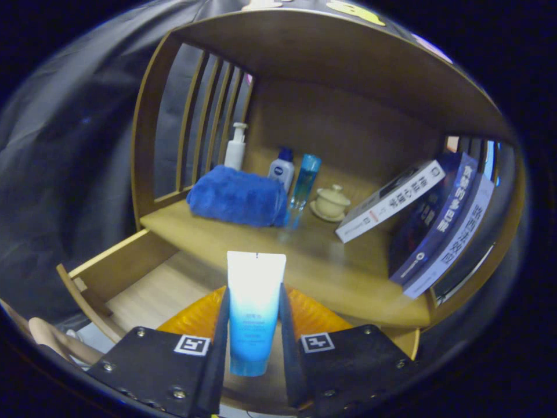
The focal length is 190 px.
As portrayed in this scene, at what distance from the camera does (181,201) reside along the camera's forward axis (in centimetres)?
33.0

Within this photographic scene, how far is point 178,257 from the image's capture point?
0.333 m

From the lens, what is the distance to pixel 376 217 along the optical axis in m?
0.299

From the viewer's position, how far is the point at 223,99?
1.061 ft

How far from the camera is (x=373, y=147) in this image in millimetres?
401

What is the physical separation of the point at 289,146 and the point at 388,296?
17.06 inches

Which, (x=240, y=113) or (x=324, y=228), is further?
(x=240, y=113)

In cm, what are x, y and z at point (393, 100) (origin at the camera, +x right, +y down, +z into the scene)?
(27.3, -28.4, 30.3)

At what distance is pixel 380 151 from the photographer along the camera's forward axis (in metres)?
0.398

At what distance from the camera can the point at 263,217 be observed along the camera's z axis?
312 mm

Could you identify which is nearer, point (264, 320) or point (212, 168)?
point (264, 320)

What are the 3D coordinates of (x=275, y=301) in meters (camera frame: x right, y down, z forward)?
(-0.001, 0.075, 0.120)

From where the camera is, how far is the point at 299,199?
1.419ft

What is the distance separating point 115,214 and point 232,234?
22.58 inches

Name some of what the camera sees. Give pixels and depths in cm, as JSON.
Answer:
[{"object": "upright tube", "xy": [254, 301], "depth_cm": 11.6}, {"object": "open drawer", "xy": [134, 284], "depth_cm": 23.8}]

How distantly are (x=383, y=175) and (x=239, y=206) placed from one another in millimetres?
360

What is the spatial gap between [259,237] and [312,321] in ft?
0.733

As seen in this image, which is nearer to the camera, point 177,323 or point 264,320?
point 177,323
